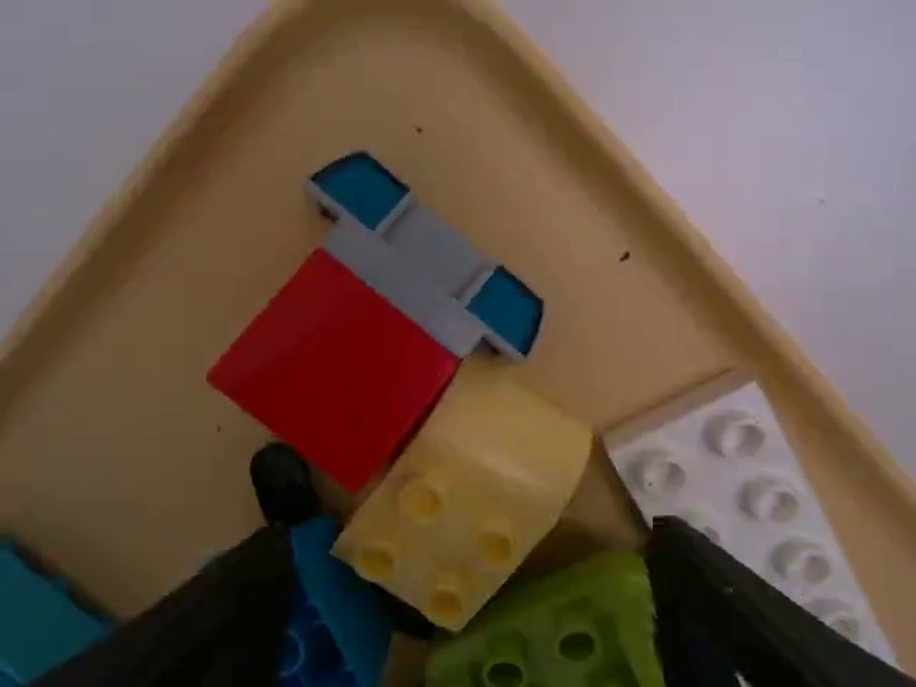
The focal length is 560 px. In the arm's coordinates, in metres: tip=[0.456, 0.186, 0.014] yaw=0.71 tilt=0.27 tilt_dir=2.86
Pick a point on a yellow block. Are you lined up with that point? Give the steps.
Yellow block: at (478, 478)
Spot straight below the gripper: (482, 516)
Error right in the picture ~ -0.001 m
Error up in the picture ~ 0.007 m
Picture right, in the arm's axes = (cos(yaw), sin(yaw)) = (cos(0.71), sin(0.71)) = (0.758, 0.652)
Picture up, in the arm's axes = (-sin(yaw), cos(yaw)) = (-0.652, 0.758)
Move = error right * picture right + error up * picture up = -0.001 * (0.758, 0.652) + 0.007 * (-0.652, 0.758) = (-0.005, 0.005) m
Target = tip + move = (0.456, 0.186) + (-0.005, 0.005) = (0.451, 0.191) m
Length of the move = sqrt((-0.005)**2 + 0.005**2) = 0.007 m
Lined up (within 0.02 m)? 0.007 < 0.02, so yes
